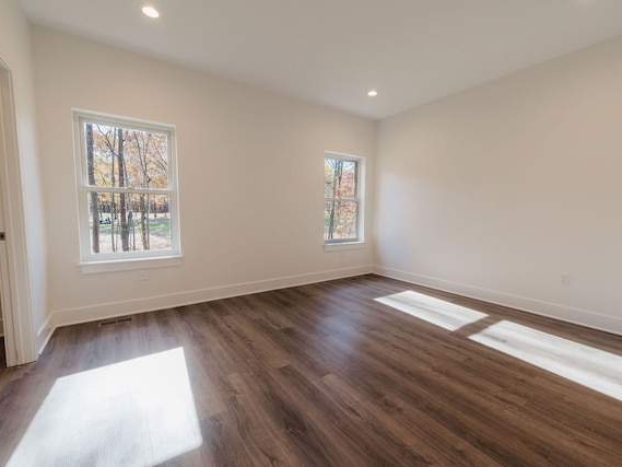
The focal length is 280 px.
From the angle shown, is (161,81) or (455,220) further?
(455,220)

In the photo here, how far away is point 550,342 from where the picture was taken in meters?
2.36

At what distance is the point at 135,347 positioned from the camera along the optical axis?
240 cm

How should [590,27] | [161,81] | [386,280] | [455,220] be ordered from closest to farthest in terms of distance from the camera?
[590,27] < [161,81] < [455,220] < [386,280]

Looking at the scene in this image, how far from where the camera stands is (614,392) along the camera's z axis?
5.58 feet

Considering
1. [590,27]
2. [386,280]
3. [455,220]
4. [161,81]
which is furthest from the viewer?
[386,280]

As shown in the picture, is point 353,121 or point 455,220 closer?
point 455,220

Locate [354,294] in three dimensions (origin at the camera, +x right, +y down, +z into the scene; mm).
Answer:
(618, 846, 3817)

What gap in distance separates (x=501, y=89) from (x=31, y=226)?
487cm

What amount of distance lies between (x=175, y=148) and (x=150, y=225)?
93 cm

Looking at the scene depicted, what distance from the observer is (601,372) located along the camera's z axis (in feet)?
6.28

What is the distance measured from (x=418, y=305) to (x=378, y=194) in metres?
2.28

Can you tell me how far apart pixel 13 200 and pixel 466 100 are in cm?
469

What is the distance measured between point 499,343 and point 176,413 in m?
2.53

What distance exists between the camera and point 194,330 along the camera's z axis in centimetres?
271

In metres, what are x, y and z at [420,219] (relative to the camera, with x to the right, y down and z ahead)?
(1.73, -0.22, 4.27)

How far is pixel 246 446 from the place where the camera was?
1.38m

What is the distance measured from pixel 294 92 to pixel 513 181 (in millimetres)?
3016

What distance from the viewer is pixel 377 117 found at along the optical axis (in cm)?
478

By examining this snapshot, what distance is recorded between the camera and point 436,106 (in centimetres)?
395

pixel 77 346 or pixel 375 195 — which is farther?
pixel 375 195

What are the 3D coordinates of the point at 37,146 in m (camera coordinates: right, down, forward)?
(-2.39, -0.77, 2.57)

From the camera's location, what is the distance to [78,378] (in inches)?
77.7
